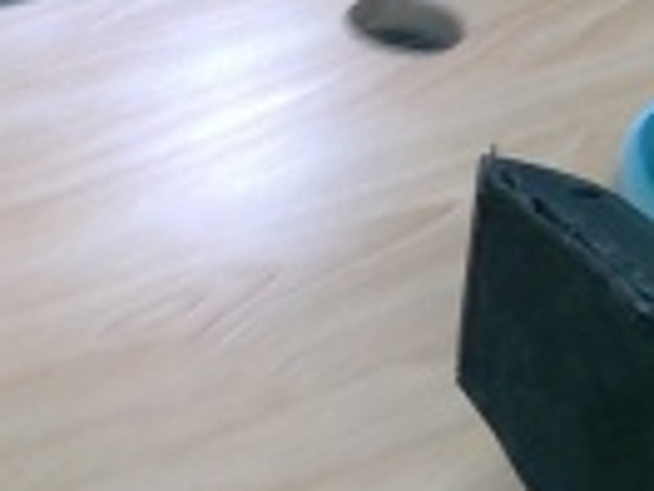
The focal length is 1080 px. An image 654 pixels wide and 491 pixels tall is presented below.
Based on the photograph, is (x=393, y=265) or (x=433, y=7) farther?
(x=433, y=7)

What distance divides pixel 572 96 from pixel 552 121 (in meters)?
0.022

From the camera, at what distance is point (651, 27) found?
49.6 centimetres

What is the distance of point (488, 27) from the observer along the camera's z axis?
1.577 ft

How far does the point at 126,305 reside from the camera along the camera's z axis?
326 mm

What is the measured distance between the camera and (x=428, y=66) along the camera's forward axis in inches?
17.71

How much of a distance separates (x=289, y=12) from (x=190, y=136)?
4.10 inches

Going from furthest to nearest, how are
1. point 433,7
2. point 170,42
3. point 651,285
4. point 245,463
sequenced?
1. point 433,7
2. point 170,42
3. point 245,463
4. point 651,285

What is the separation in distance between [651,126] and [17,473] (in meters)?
0.174

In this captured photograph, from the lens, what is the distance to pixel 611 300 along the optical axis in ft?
0.279

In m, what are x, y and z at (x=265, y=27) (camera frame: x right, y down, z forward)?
(-0.027, -0.093, 0.460)

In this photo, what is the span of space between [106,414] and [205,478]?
33mm

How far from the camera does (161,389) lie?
305mm

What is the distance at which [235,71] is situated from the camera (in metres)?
0.431

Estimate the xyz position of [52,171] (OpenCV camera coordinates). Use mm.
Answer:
(-97, -26, 369)

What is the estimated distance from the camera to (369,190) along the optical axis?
15.12 inches

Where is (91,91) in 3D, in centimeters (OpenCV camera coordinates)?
(-9.1, -6.0, 40.8)

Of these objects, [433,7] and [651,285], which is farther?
[433,7]

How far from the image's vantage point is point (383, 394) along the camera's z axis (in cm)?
31.8

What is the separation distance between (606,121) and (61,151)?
0.677 feet

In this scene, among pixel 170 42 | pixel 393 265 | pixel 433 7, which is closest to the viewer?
pixel 393 265

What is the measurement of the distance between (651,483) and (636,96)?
39.1 cm

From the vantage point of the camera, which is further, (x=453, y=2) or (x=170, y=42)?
(x=453, y=2)
